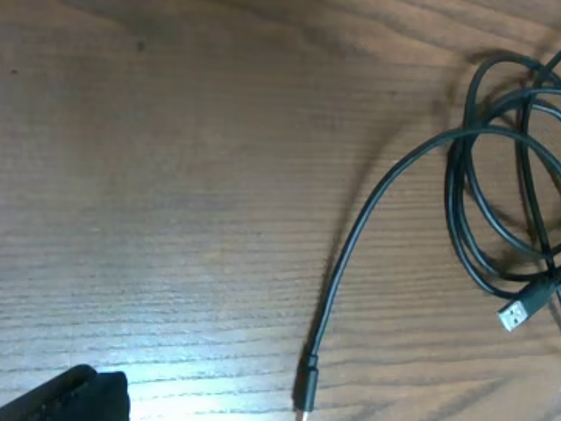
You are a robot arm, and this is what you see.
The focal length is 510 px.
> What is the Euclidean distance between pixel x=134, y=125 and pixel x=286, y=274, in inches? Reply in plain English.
Approximately 3.8 in.
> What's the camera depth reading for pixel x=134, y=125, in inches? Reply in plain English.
Estimated at 8.9 in.
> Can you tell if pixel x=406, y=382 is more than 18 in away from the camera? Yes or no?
no
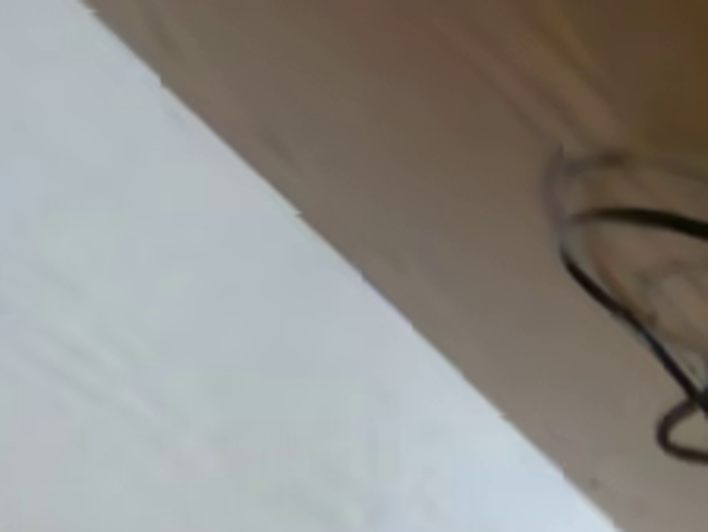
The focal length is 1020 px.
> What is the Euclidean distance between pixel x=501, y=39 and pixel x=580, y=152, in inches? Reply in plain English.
Approximately 1.8 in.
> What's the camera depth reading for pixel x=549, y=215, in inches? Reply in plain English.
Estimated at 13.3 in.
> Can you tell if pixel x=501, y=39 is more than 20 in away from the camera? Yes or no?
no
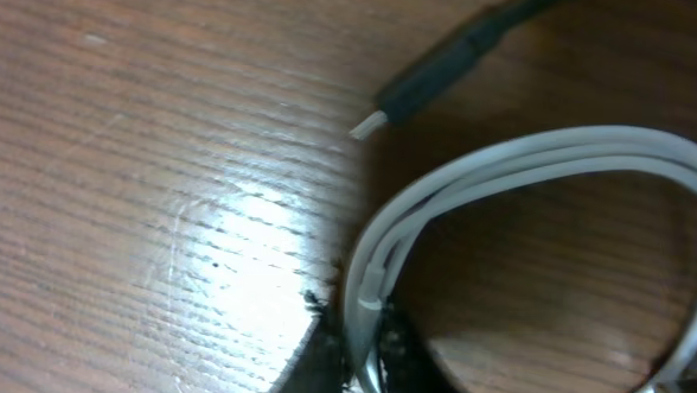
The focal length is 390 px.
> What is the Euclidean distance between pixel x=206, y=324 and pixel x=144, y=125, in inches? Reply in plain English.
Approximately 2.2 in.
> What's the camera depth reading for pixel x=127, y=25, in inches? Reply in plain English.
Estimated at 3.5 in.
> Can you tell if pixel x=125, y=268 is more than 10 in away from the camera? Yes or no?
no
